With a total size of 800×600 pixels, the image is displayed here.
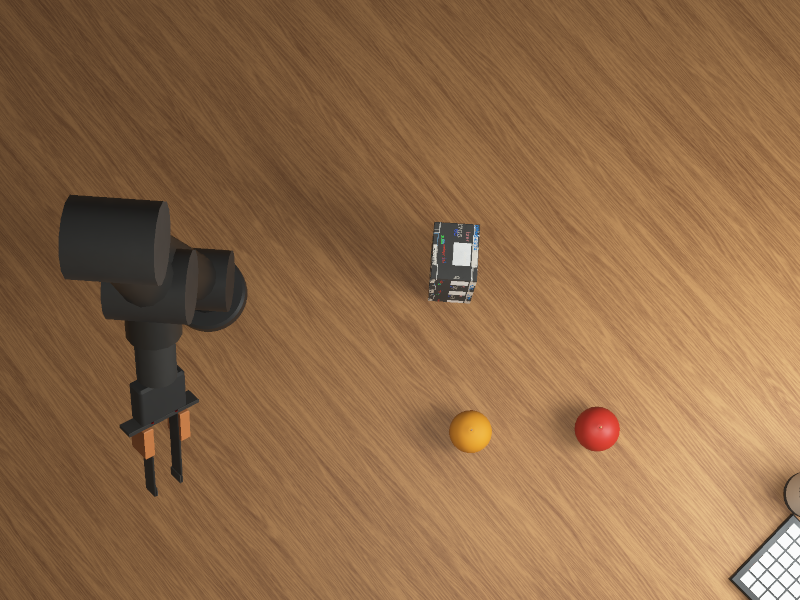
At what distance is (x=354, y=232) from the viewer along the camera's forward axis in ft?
6.700

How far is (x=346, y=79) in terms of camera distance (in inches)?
81.89

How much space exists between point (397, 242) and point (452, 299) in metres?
0.122

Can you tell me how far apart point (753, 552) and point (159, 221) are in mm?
1050

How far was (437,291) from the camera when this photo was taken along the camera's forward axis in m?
1.940

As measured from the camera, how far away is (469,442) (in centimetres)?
194.1

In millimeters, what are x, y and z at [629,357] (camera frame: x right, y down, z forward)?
(333, 83, 2013)

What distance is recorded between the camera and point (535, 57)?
6.842 ft

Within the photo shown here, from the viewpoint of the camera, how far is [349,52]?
2087 millimetres

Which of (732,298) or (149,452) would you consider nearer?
(149,452)

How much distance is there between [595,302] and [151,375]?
713 mm

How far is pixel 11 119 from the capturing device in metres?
2.070

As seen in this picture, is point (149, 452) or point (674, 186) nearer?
point (149, 452)

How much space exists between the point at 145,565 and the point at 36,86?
72.8cm

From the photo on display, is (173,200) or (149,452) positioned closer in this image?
(149,452)

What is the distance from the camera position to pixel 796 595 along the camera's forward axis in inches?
76.44

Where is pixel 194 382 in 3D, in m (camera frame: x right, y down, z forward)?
(-0.297, 0.119, 2.007)

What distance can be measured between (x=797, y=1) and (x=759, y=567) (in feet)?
2.778

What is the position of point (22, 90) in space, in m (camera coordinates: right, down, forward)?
(-0.565, -0.314, 2.077)

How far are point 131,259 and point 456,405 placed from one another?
2.518ft

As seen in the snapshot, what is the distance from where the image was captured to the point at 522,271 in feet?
6.670
